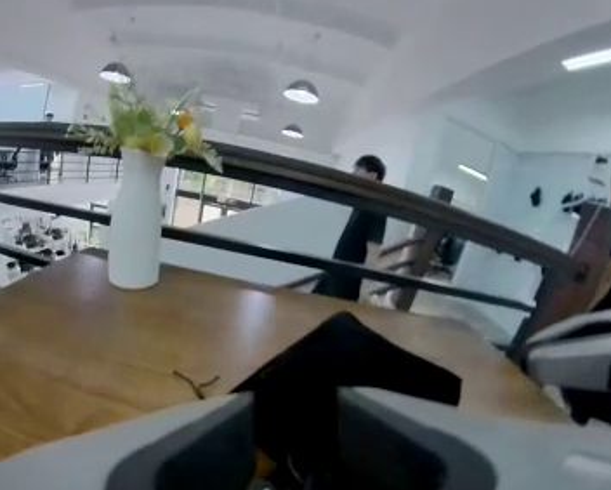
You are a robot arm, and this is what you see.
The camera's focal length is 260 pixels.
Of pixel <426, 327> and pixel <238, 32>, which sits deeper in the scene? Pixel <238, 32>, by depth.
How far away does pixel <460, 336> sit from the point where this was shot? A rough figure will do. Roughly 0.58 m.
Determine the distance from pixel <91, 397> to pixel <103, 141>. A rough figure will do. They're about 0.37 m apart.
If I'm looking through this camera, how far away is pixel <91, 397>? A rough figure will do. Estimated at 0.19 m.
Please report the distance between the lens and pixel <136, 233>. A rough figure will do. Somewhere near 0.40 m.
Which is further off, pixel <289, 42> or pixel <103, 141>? Pixel <289, 42>, it's more distant.
